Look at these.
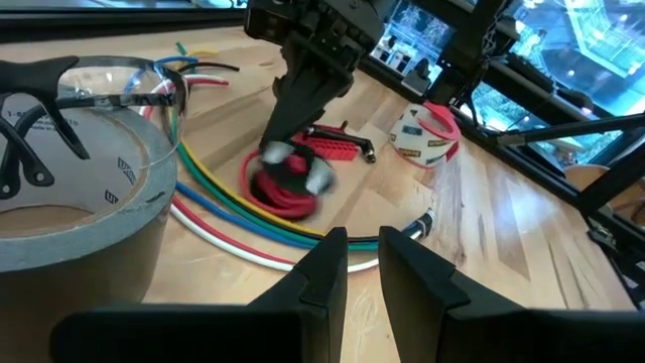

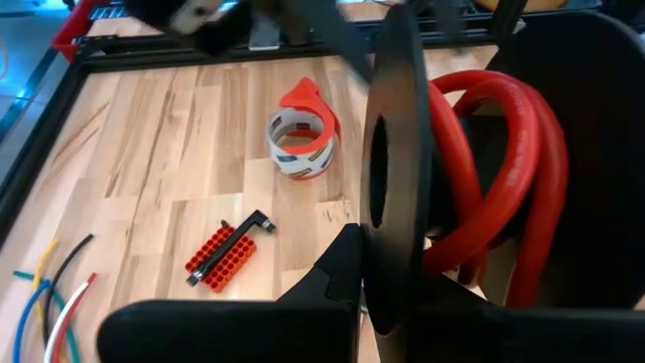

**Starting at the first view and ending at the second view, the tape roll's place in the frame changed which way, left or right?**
left

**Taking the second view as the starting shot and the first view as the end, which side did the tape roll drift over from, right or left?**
left

